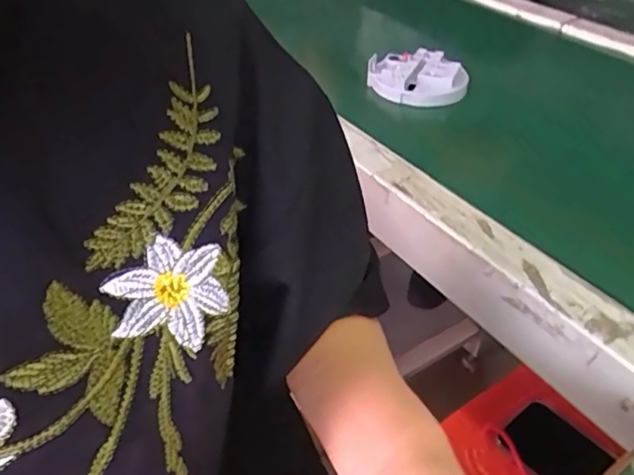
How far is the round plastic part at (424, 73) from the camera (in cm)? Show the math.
Endpoints: (366, 78), (469, 78)
Actual size ≈ 11.2 cm
Apparent size = 469 − 366 = 103 px
Focal length ≈ 540 px
Depth = focal length × actual size ÷ apparent size = 540 × 11.2 ÷ 103 = 58.7 cm
